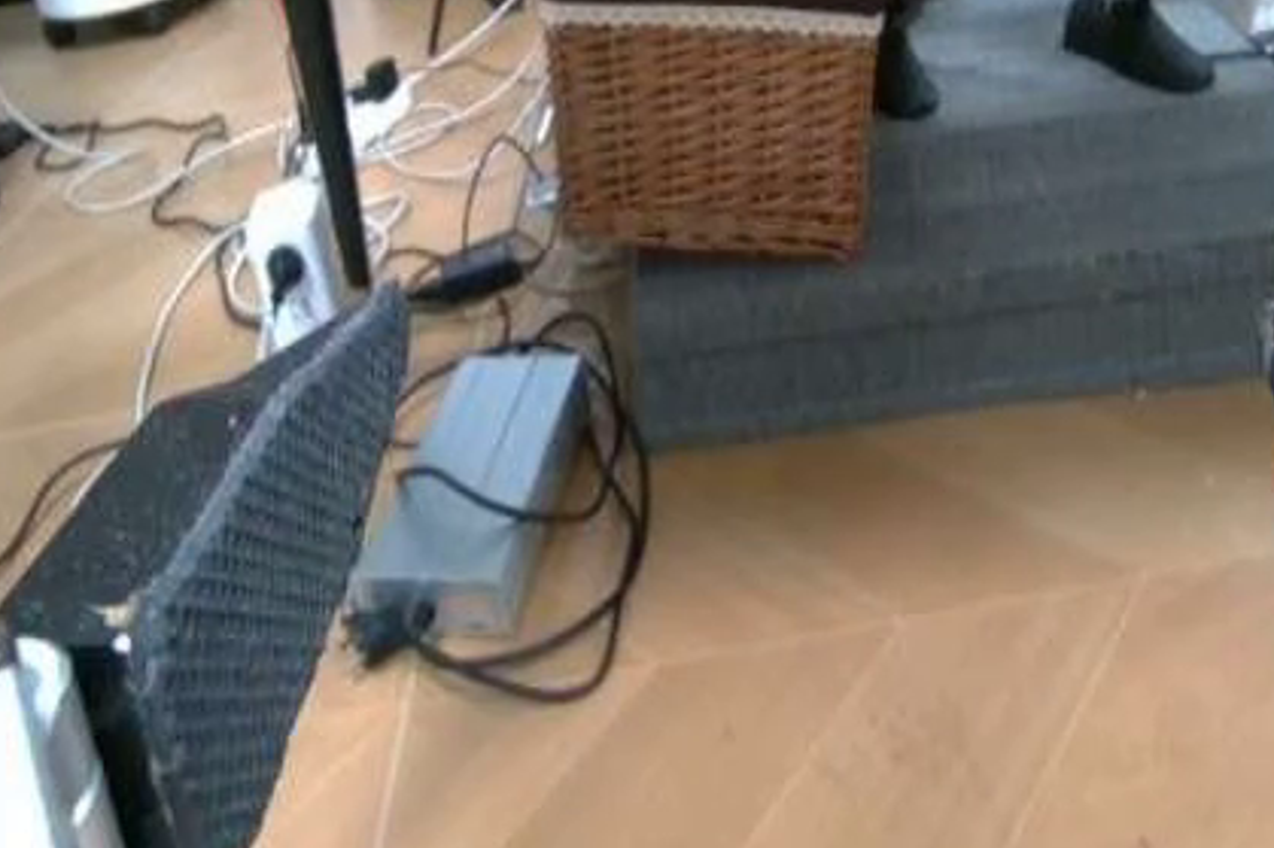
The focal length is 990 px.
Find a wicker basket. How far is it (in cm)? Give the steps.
Pixel: (713, 129)
Endpoints: (556, 118), (869, 138)
Size in pixels = √((869 - 556)² + (138 - 118)²) = 314 px
Real size ≈ 29.2 cm
Depth = focal length × real size / size in pixels = 990 × 29.2 / 314 = 92.1 cm
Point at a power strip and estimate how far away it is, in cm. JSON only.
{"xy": [454, 557], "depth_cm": 84.2}
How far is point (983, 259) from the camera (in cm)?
94.3
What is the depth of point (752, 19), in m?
0.871
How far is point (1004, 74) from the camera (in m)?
1.238
